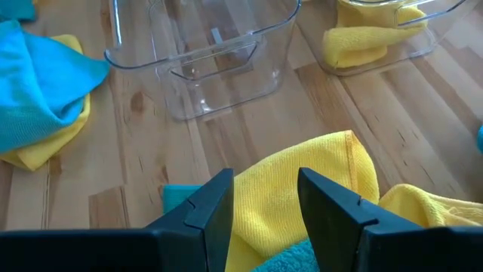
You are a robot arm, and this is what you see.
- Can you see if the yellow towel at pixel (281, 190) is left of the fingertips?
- no
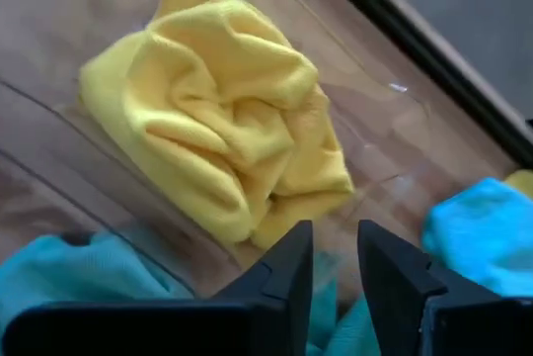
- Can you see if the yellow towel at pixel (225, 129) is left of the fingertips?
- yes
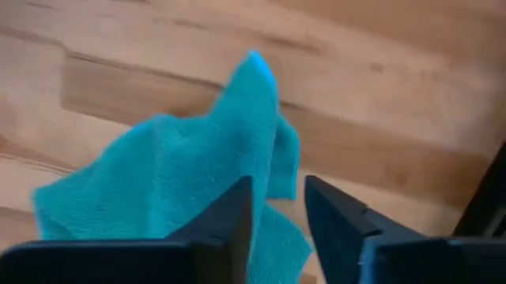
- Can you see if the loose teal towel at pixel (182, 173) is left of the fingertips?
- yes
